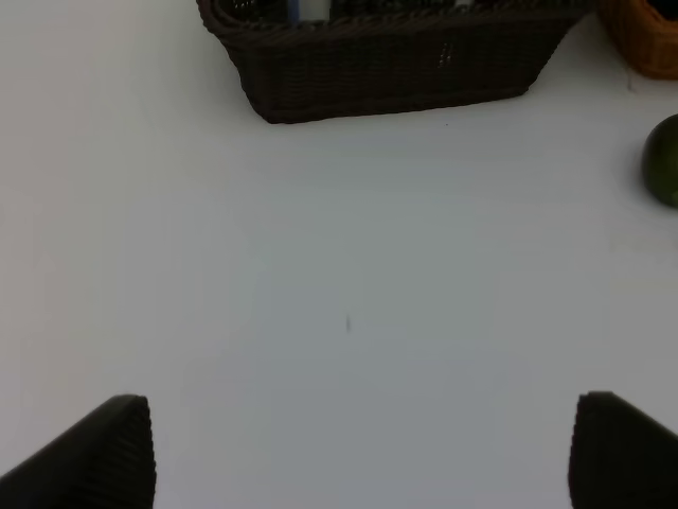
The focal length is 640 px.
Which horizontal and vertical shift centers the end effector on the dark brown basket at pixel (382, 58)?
Right 2.8 centimeters, up 2.4 centimeters.

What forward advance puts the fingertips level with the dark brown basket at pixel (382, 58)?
40.1 centimeters.

